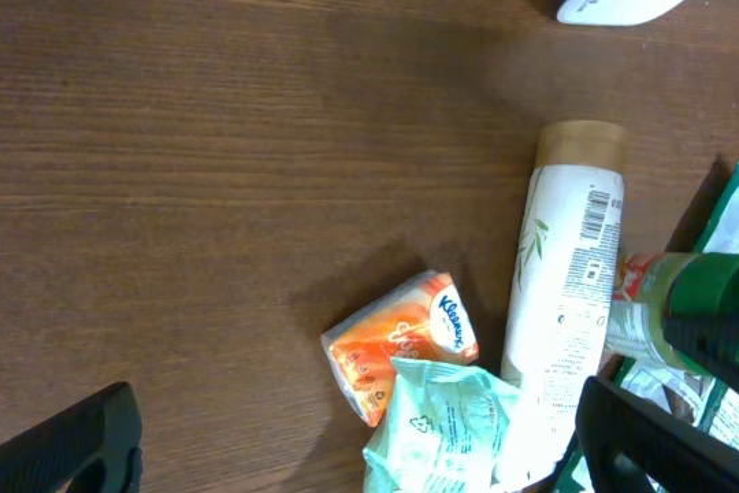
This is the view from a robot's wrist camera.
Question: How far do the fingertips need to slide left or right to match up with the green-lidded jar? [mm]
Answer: right 178 mm

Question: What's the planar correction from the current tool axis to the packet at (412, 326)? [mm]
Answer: right 27 mm; down 63 mm

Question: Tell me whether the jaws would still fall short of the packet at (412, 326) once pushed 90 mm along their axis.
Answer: yes

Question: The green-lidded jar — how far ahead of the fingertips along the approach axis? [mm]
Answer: 120 mm

